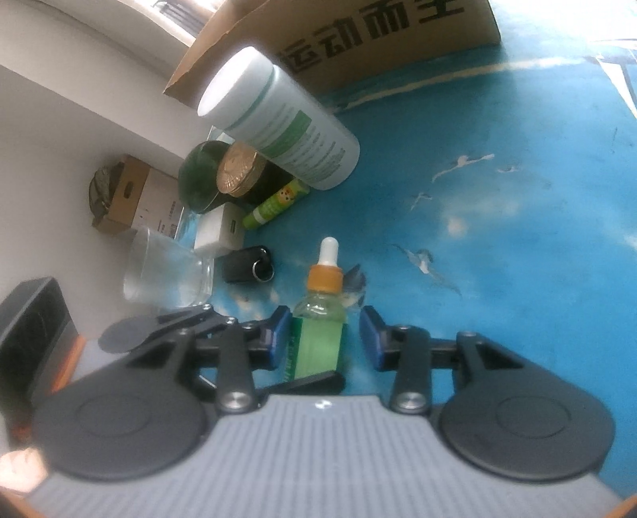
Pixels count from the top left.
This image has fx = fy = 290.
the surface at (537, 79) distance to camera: 139 mm
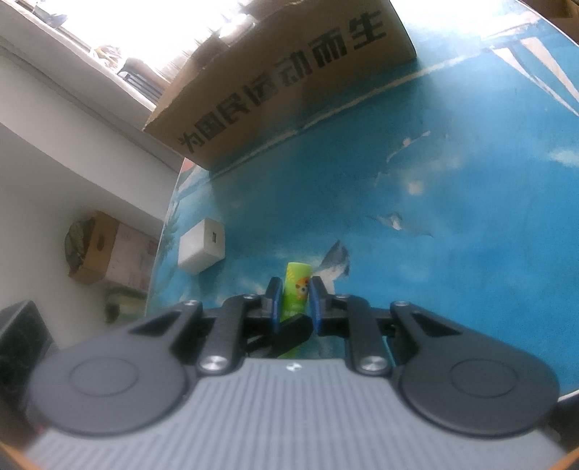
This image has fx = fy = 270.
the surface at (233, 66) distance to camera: 222 mm
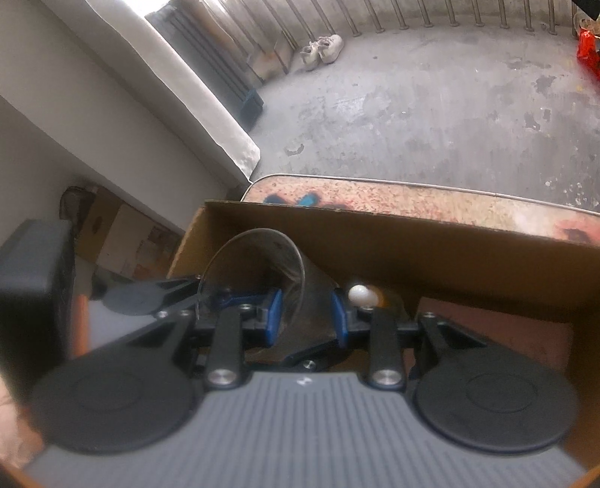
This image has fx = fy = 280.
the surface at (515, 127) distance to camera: 681 mm
